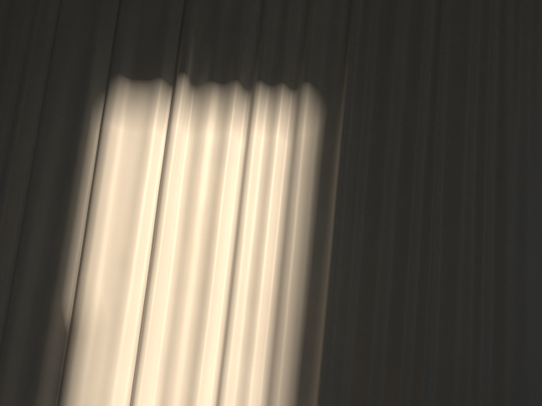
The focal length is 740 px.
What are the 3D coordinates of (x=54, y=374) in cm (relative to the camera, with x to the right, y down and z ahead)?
(-171, 133, 560)

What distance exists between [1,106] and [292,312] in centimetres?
308

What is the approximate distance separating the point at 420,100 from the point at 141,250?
249 cm

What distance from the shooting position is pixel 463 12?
20.8 ft

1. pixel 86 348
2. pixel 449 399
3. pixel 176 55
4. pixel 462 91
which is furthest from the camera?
pixel 176 55

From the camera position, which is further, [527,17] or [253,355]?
[527,17]

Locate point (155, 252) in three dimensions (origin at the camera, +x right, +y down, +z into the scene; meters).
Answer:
(-0.91, 0.38, 5.78)

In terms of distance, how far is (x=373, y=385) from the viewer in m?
5.29

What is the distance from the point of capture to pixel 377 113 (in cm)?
613

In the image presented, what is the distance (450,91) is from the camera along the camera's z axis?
20.2 feet

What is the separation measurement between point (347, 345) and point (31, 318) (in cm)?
251

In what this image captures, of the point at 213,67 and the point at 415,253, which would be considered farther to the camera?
the point at 213,67

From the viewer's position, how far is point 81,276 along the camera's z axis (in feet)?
19.0

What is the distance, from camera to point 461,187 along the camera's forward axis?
5.79 meters

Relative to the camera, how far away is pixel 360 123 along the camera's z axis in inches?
240

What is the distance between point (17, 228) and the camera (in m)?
6.12

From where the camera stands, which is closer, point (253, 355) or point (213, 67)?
point (253, 355)

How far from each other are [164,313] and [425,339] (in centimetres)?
201

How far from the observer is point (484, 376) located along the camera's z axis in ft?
17.3

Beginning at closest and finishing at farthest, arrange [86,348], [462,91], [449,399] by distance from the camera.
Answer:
[449,399] < [86,348] < [462,91]

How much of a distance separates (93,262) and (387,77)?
109 inches

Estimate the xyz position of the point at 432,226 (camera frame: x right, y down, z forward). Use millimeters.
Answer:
(1220, 184, 5680)

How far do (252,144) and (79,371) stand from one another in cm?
226
